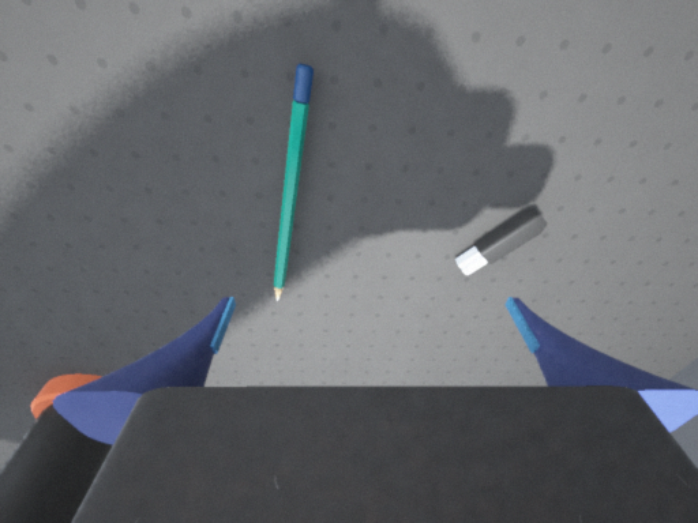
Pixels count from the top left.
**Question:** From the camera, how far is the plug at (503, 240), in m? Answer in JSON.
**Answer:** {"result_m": 0.187}

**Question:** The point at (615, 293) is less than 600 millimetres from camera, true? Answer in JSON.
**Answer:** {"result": true}

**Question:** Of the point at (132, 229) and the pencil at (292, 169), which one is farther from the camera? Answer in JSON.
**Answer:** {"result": "point at (132, 229)"}

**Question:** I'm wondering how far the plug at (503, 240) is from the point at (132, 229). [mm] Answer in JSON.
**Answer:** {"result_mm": 219}

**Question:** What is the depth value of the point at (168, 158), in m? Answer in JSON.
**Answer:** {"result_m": 0.161}

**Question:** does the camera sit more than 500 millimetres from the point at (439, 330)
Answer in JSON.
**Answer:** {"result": false}

